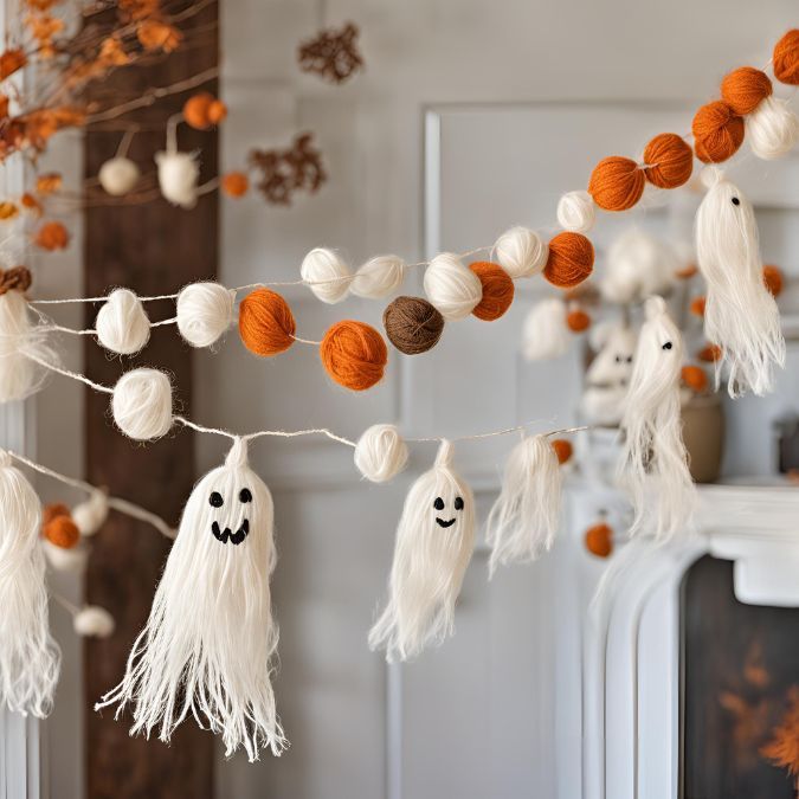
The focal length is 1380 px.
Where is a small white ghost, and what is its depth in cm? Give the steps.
Pixel: (426, 561)
Opposite edges: (403, 658), (450, 445)
Span in the image = sqrt((450 - 403)^2 + (658 - 445)^2) = 218 px
Physical span ≈ 13.6 cm
Distance from the camera = focal length * physical span / span in the image = 1380 * 13.6 / 218 = 86.1 cm
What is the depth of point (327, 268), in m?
0.828
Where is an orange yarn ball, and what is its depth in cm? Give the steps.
Pixel: (354, 354)
Opposite edges: (334, 324), (374, 384)
Span in the image = sqrt((374 - 334)^2 + (384 - 324)^2) = 72 px
Physical span ≈ 4.2 cm
Distance from the camera = focal length * physical span / span in the image = 1380 * 4.2 / 72 = 80.5 cm
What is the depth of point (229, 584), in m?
0.817
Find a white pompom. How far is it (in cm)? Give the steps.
Pixel: (142, 404)
Opposite edges: (142, 368), (145, 440)
Span in the image = sqrt((145 - 142)^2 + (440 - 368)^2) = 72 px
Physical span ≈ 4.3 cm
Distance from the camera = focal length * physical span / span in the image = 1380 * 4.3 / 72 = 82.4 cm
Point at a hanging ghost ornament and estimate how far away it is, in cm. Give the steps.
Pixel: (212, 619)
Opposite edges: (200, 726), (238, 439)
Span in the image = sqrt((238 - 200)^2 + (726 - 439)^2) = 290 px
Physical span ≈ 17.3 cm
Distance from the camera = focal length * physical span / span in the image = 1380 * 17.3 / 290 = 82.3 cm
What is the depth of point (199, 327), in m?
0.814
